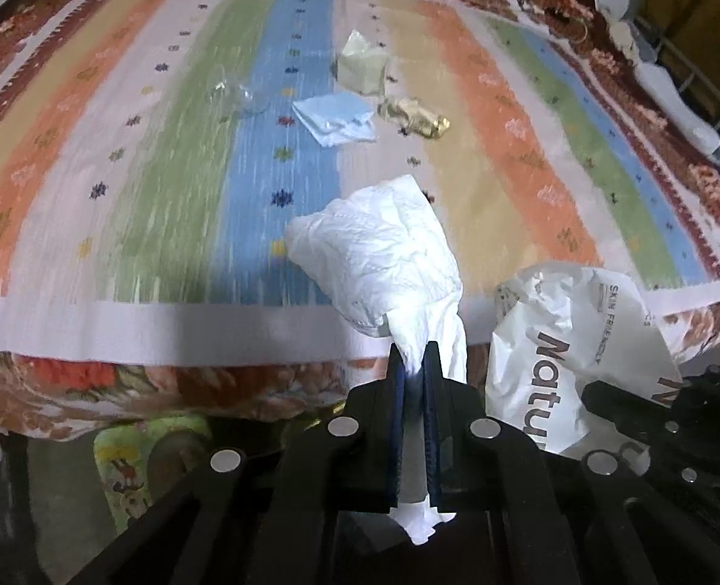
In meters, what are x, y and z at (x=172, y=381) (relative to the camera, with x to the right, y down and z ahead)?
(-0.153, 0.073, 0.272)

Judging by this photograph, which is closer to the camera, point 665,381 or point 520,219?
point 665,381

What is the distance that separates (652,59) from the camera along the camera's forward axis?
0.823m

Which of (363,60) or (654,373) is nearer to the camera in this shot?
(654,373)

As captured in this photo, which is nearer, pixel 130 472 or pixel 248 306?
pixel 248 306

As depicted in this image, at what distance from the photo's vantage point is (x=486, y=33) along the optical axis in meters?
0.684

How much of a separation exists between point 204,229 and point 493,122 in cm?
42.6

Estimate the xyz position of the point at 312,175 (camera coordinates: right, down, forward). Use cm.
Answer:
(-5.0, -11.7, 36.5)

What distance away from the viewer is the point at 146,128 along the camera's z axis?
1.149ft

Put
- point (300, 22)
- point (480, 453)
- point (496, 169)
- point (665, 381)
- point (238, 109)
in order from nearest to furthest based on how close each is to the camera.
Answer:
point (480, 453) → point (665, 381) → point (238, 109) → point (496, 169) → point (300, 22)

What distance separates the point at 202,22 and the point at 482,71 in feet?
1.676

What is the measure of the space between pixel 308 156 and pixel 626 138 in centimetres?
68.3

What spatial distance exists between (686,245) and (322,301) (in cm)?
61.8

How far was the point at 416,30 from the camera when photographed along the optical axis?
592 millimetres

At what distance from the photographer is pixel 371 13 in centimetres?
59.1

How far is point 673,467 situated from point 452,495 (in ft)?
0.373

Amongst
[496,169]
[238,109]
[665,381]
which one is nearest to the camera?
[665,381]

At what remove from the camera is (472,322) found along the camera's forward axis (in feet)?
1.061

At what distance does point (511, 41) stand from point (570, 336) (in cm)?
86.6

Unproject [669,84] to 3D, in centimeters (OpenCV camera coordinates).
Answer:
(98.7, -67.3, 76.7)

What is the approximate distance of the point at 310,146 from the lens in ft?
1.265

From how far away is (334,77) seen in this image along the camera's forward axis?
1.514 feet

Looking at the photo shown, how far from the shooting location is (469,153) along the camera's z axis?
1.443 ft
